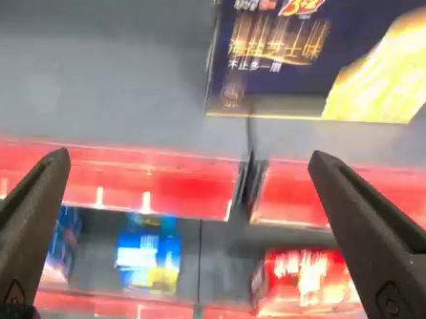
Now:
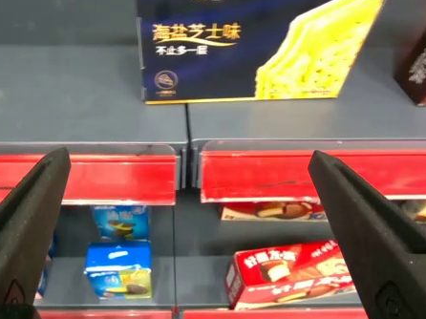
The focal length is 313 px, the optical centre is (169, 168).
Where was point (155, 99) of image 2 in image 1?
[217, 111]
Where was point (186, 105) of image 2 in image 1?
[249, 119]
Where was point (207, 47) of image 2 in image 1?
[282, 65]
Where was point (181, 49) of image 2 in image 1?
[254, 65]
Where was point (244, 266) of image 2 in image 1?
[273, 276]
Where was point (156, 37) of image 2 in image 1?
[230, 51]
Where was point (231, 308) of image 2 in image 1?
[254, 313]
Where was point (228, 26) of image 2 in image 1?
[309, 46]
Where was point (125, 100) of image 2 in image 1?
[185, 109]
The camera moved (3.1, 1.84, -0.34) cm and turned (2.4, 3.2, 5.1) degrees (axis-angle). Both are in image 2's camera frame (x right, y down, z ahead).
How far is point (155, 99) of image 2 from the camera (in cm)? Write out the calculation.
Same point in image 1: (217, 111)
Lens distortion: small
With the camera's turn undone = (217, 111) rotated by (-2.4, -3.2, -5.1) degrees = (194, 122)
Disparity in x = 194 − 155 = 39 px
Pixels from centre = 194 − 169 = 25 px
Depth = (focal length × move right − pixels from centre × move ahead) / disparity = (313 × 3.1 − 25 × (-0.34)) / 39 = (970.3 − (-8.5)) / 39 = 978.8 / 39 = 25.1 cm
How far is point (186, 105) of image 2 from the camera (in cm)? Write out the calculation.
Same point in image 1: (249, 119)
Lens distortion: small
With the camera's turn undone = (249, 119) rotated by (-2.4, -3.2, -5.1) degrees = (226, 127)
Disparity in x = 226 − 186 = 40 px
Pixels from centre = 226 − 169 = 57 px
Depth = (focal length × move right − pixels from centre × move ahead) / disparity = (313 × 3.1 − 57 × (-0.34)) / 40 = (970.3 − (-19.38)) / 40 = 989.68 / 40 = 24.7 cm
